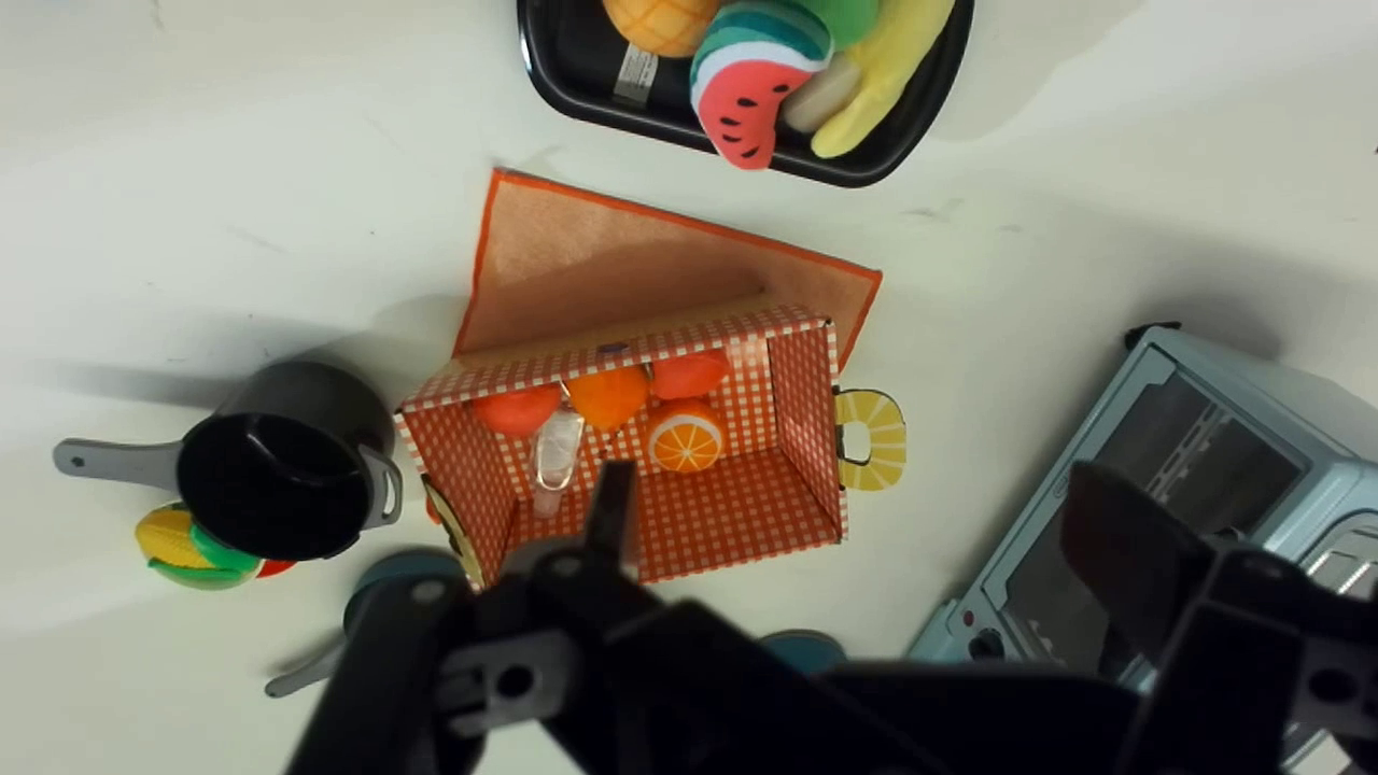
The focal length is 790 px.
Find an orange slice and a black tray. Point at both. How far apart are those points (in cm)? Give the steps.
Orange slice: pixel (686, 434), depth ≈ 55.1 cm
Black tray: pixel (572, 41), depth ≈ 45.4 cm
Gap across the image ≈ 24.0 cm
Depth gap = 55.1 − 45.4 = 9.7 cm
Straight-line distance = √(gap across the image² + depth gap²) = √(24.0² + 9.7²) = 25.9 cm
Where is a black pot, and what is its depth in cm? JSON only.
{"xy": [280, 469], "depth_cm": 56.7}
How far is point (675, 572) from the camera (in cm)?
54.9
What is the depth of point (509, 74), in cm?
46.3
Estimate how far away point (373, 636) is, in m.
0.100
